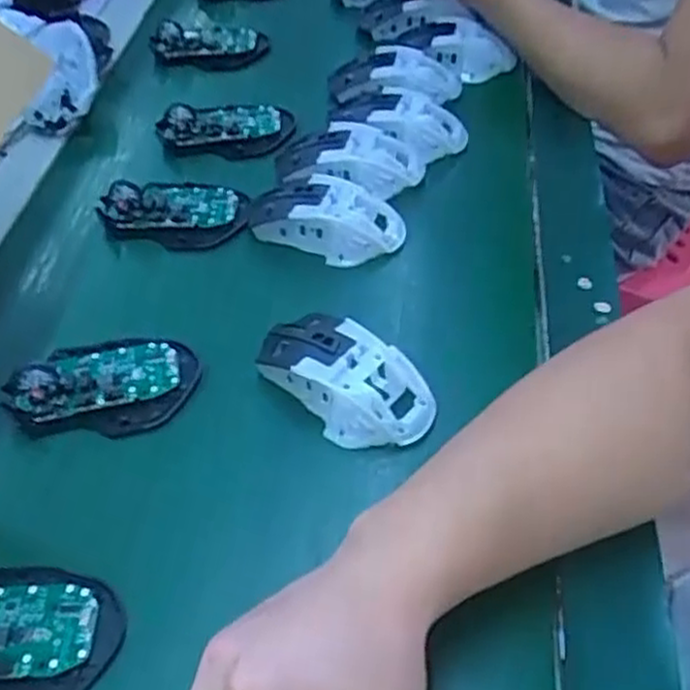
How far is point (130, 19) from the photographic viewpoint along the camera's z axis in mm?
792

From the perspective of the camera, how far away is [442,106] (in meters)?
0.65

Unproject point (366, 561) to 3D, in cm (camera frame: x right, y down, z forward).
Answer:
(0.9, 9.4, 33.6)

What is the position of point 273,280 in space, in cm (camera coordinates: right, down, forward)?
(-5.3, -4.8, 56.7)

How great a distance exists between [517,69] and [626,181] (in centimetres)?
19.9

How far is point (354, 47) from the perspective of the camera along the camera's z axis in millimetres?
725

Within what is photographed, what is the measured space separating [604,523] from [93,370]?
312mm

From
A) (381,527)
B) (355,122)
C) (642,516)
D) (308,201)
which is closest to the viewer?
(381,527)

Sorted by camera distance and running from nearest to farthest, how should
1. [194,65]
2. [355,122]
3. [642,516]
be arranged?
[642,516], [355,122], [194,65]

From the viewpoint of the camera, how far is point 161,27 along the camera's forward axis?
2.479ft

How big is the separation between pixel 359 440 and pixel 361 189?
0.689ft

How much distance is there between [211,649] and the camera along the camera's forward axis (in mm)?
304

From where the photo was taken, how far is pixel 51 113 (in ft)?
2.20

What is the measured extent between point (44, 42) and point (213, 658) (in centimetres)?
60.5

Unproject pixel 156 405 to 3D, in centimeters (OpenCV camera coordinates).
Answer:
(-11.6, 3.7, 47.2)

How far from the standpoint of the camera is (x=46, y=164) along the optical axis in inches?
25.84

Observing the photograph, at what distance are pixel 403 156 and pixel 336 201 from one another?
0.283ft

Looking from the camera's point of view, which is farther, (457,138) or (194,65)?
(194,65)

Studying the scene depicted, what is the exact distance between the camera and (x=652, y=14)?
2.301 feet

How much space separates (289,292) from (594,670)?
31.9cm

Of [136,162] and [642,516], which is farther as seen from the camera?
[136,162]

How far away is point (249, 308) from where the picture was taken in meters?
0.58

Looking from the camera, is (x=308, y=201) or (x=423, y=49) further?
(x=423, y=49)
